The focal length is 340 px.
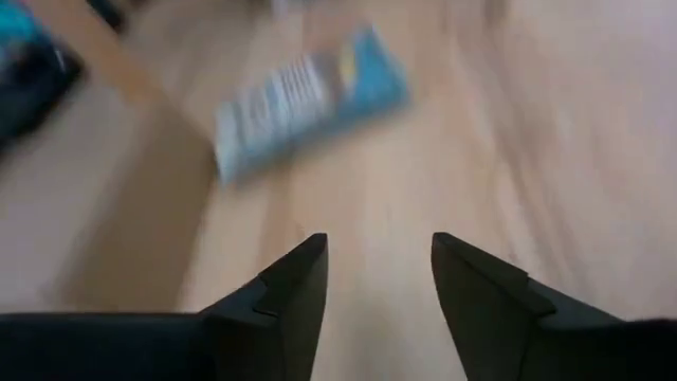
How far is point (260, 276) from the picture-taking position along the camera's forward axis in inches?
3.00

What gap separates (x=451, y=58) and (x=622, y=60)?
0.254 feet

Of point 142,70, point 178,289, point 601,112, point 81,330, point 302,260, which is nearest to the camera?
point 81,330

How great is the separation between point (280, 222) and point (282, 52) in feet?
0.542

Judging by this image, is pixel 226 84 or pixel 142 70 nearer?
pixel 142 70

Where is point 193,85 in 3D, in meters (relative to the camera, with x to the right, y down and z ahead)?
(-0.131, -0.096, 0.300)

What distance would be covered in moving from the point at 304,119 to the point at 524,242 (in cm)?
11.2

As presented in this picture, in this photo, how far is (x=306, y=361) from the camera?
0.078m

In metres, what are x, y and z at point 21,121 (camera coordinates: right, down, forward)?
(-0.346, -0.079, 0.367)

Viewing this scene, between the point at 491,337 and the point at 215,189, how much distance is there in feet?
0.572

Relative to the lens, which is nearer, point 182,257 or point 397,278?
point 397,278

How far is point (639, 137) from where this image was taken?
0.440ft

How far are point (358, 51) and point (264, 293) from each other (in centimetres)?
16.2

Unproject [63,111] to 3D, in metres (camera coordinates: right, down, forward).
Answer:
(-0.321, -0.096, 0.392)

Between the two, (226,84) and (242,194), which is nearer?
(242,194)

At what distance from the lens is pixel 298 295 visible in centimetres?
6.9

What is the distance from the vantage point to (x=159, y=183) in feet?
0.566

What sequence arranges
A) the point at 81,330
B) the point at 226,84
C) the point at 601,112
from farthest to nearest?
1. the point at 226,84
2. the point at 601,112
3. the point at 81,330

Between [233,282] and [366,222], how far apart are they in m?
0.066

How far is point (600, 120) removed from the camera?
142 mm

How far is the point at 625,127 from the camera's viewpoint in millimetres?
137

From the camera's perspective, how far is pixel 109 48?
0.170 metres

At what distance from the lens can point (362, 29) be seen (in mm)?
249
